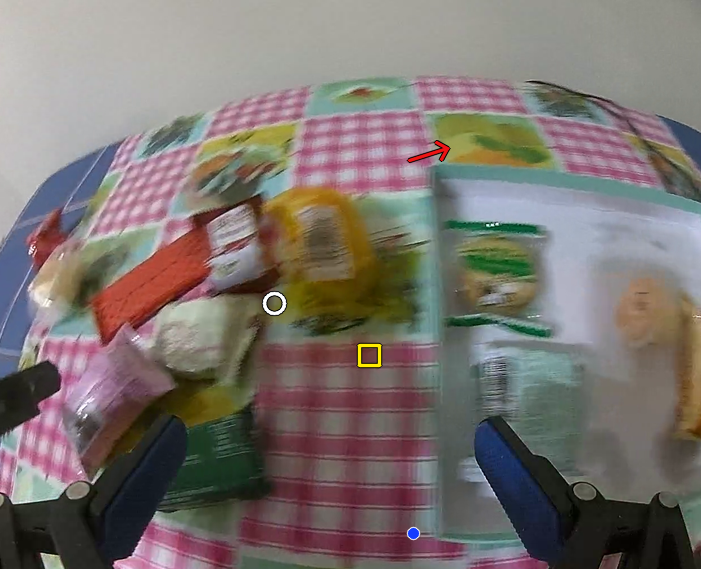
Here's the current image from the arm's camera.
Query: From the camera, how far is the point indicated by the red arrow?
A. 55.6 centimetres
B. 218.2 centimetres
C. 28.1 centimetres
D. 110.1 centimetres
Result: C
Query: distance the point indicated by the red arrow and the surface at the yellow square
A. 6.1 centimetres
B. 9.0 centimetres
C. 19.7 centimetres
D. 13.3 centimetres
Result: C
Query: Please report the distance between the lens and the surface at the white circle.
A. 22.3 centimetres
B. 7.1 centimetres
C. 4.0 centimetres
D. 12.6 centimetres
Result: A
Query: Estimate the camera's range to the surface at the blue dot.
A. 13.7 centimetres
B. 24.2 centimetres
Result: A
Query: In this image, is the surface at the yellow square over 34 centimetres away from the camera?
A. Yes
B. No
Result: B
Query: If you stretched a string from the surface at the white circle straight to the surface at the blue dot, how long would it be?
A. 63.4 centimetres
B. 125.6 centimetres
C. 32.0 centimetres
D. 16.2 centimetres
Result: D
